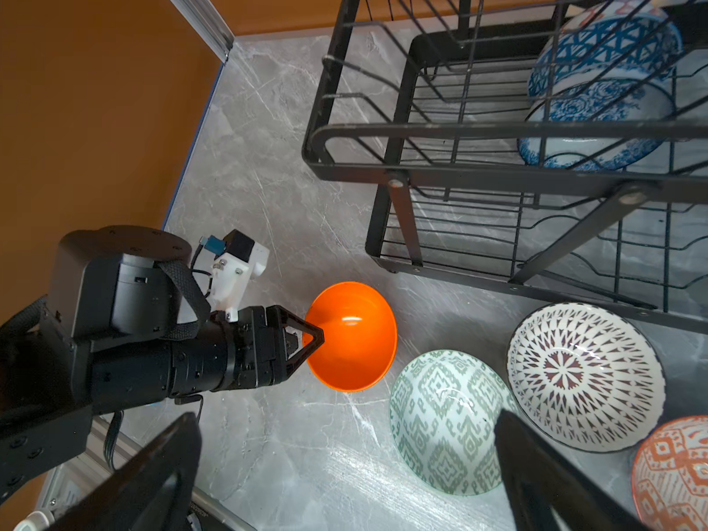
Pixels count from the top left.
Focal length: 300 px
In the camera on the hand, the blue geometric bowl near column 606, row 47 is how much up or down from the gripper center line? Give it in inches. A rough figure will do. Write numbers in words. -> five inches up
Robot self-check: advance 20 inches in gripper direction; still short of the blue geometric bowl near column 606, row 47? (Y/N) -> N
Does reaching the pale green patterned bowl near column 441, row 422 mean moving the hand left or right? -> right
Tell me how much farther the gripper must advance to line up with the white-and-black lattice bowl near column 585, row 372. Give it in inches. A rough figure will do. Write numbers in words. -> six inches
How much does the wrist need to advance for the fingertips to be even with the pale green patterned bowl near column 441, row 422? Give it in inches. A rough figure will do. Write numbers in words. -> six inches
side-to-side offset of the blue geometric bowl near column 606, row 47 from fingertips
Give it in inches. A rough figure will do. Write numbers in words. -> nine inches to the right
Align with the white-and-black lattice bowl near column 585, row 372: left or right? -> right
